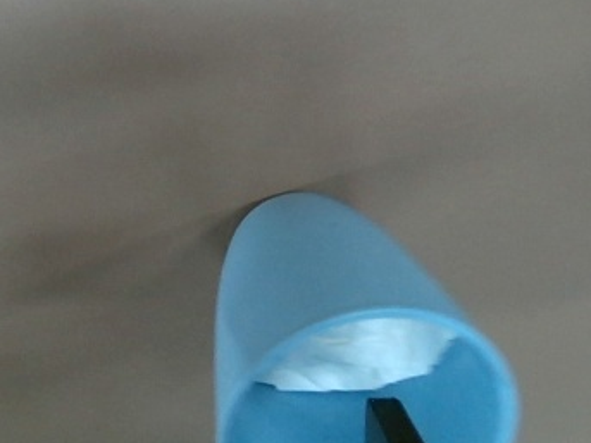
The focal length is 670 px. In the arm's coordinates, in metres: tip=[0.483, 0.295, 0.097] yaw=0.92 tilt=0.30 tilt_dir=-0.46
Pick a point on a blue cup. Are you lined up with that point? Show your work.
Blue cup: at (307, 269)
Going straight down, the gripper lands at: (169, 222)
Error right in the image ≈ 0.040 m
Error up in the image ≈ 0.018 m (as if seen from straight overhead; perspective puts the point's pixel below the landing spot)
Image right, in the arm's axes = (cos(yaw), sin(yaw)) = (cos(0.92), sin(0.92)) = (0.606, 0.796)
Image up, in the arm's axes = (-sin(yaw), cos(yaw)) = (-0.796, 0.606)
Move = error right × image right + error up × image up = 0.040 × (0.606, 0.796) + 0.018 × (-0.796, 0.606) = (0.010, 0.043) m
Target = tip + move = (0.483, 0.295) + (0.010, 0.043) = (0.493, 0.338) m
Distance to move = √(0.010² + 0.043²) = 0.044 m
Lined up (within 0.02 m)? 0.044 ≥ 0.02, so no
